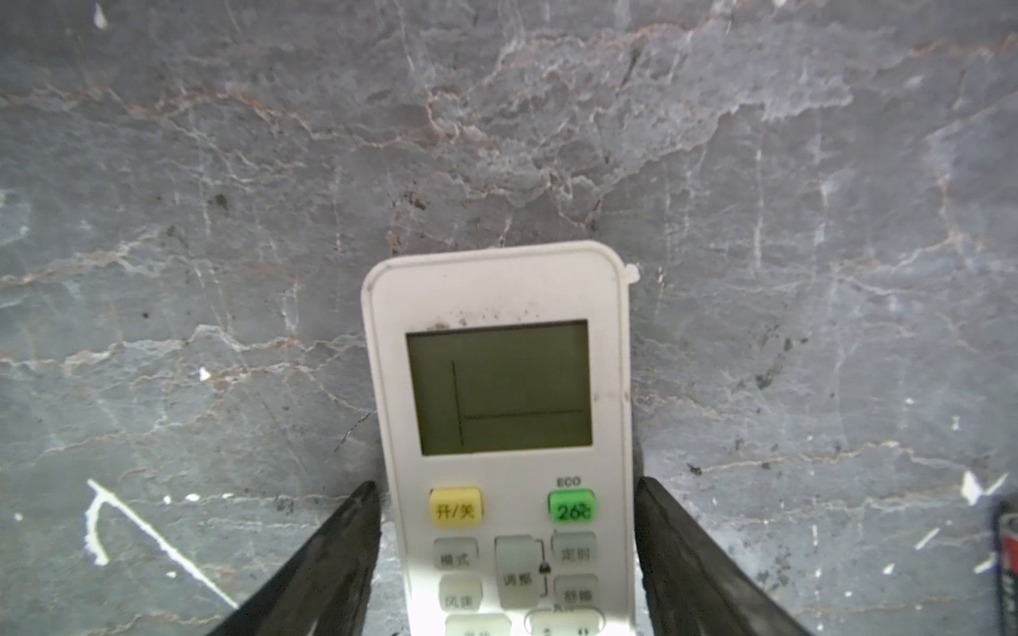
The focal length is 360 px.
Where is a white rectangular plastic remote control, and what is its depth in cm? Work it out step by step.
Location: (496, 332)
Edge pixels: (383, 443), (630, 437)
Size in pixels = sqrt((630 - 383)**2 + (443 - 437)**2) = 247 px
Real size ~ 5.4 cm
Depth = focal length * real size / size in pixels = 360 * 5.4 / 247 = 7.9 cm
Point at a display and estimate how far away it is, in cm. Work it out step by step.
Location: (503, 380)
Edge pixels: (414, 395), (589, 382)
Size in pixels = sqrt((589 - 414)**2 + (395 - 382)**2) = 175 px
Real size ~ 3.7 cm
Depth = focal length * real size / size in pixels = 360 * 3.7 / 175 = 7.6 cm
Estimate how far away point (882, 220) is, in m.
0.087
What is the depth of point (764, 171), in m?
0.085
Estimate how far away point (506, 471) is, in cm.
7.8
